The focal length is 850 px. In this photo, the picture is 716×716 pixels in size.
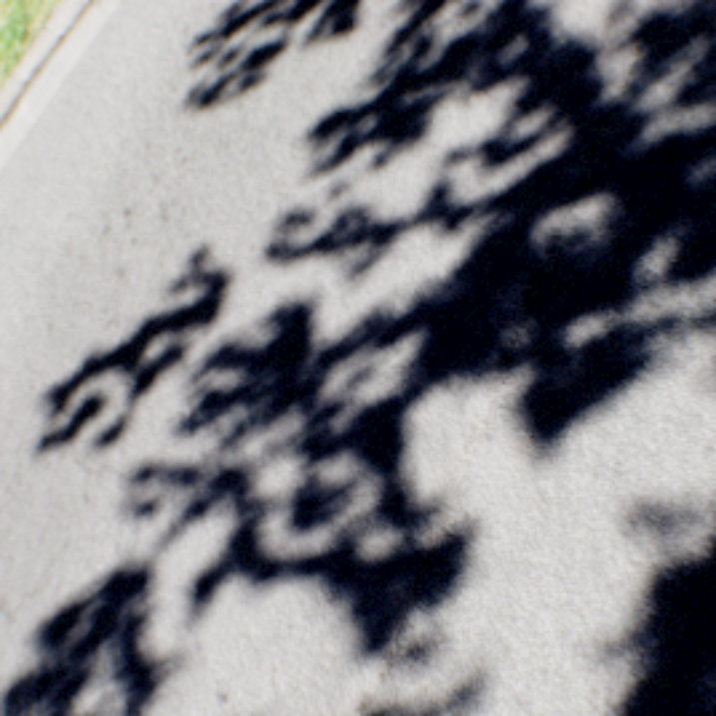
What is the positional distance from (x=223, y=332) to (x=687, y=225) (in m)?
2.28

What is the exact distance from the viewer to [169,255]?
15.8 feet

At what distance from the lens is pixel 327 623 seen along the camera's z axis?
11.1ft

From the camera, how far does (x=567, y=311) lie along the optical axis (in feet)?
11.1

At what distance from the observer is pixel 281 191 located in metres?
4.56

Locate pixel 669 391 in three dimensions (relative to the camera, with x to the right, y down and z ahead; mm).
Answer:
(1136, 125, 3022)

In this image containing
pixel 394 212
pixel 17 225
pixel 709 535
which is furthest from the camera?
pixel 17 225

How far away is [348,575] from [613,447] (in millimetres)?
1174

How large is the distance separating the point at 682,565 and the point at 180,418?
2.51 meters

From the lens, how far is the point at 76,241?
17.6 feet

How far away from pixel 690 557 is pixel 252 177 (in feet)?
10.0

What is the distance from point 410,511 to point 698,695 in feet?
4.13

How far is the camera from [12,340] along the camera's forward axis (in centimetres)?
530

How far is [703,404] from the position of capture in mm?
2937

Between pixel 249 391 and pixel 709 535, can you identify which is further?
pixel 249 391

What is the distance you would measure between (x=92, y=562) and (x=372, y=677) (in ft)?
5.58

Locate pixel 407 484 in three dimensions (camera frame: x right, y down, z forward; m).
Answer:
(0.21, 0.52, 3.44)

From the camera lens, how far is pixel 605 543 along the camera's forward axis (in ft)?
9.61

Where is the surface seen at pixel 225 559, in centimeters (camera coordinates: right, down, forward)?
(-57, 90, 379)

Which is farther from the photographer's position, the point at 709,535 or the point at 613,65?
the point at 613,65

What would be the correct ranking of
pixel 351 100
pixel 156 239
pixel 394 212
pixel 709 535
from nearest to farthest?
pixel 709 535
pixel 394 212
pixel 351 100
pixel 156 239

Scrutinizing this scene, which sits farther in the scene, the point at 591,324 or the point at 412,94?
the point at 412,94

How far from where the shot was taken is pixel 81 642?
405cm
